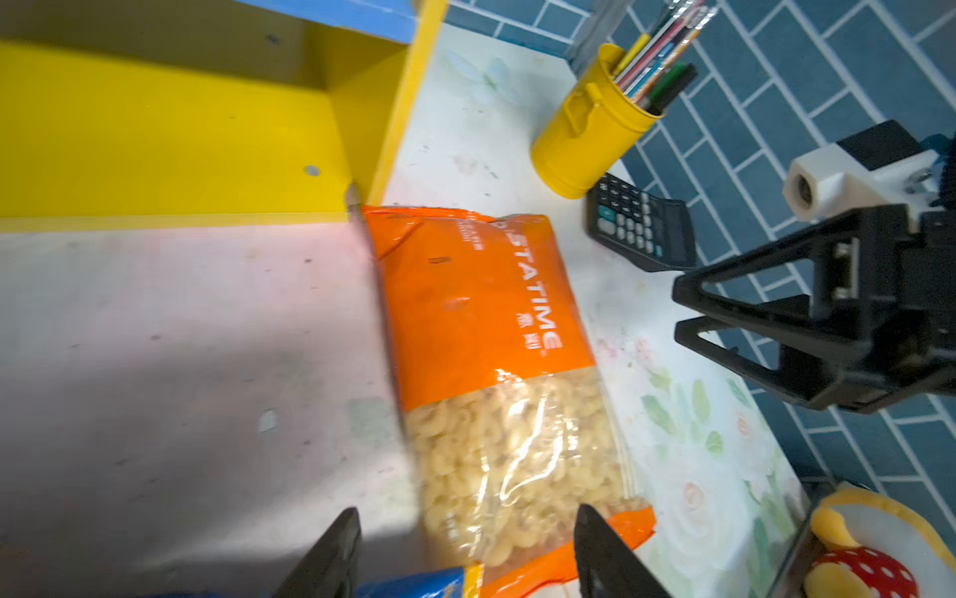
Question: How far forward, along the gripper's axis, is the orange macaroni bag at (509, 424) from the tips of the jaws?
[1] 107 millimeters
[2] 72 millimeters
Answer: [1]

Question: Give the lateral move that would center the gripper on the orange macaroni bag.
[1] left 31 millimeters
[2] right 31 millimeters
Answer: [2]

